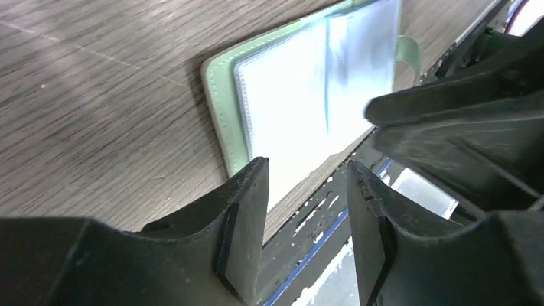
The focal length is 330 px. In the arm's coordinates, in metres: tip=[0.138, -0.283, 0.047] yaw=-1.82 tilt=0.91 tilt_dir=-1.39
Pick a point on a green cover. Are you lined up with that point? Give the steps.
Green cover: at (218, 79)
Where the gripper would land, going straight down: (262, 141)
Error right in the image ≈ -0.019 m
Error up in the image ≈ 0.038 m
Image right, in the arm's axes = (cos(yaw), sin(yaw)) = (cos(-1.82), sin(-1.82)) = (-0.247, -0.969)
Image up, in the arm's axes = (-sin(yaw), cos(yaw)) = (0.969, -0.247)
Move = error right · image right + error up · image up = -0.019 · (-0.247, -0.969) + 0.038 · (0.969, -0.247) = (0.042, 0.009) m
Target = tip + move = (0.138, -0.283) + (0.042, 0.009) = (0.180, -0.274) m
Distance to move = √(0.042² + 0.009²) = 0.043 m
Lined up (within 0.02 m)? 0.043 ≥ 0.02, so no
